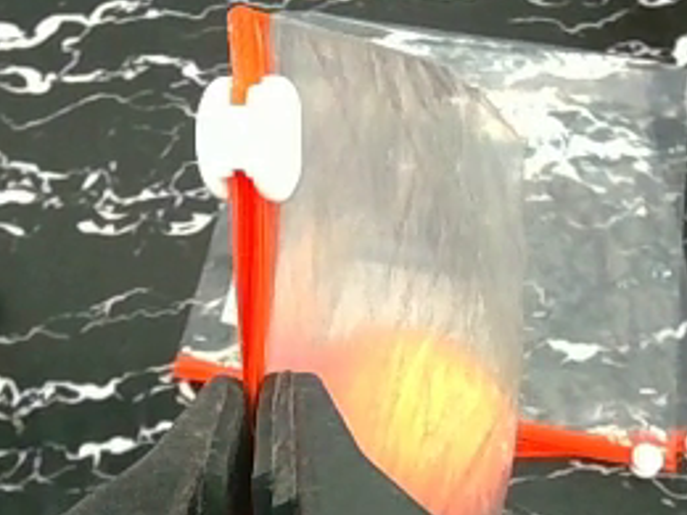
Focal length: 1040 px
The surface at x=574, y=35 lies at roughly 70 cm from the camera.
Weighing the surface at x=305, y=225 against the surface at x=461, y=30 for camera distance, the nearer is the surface at x=305, y=225.
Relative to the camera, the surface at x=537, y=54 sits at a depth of 67 cm.
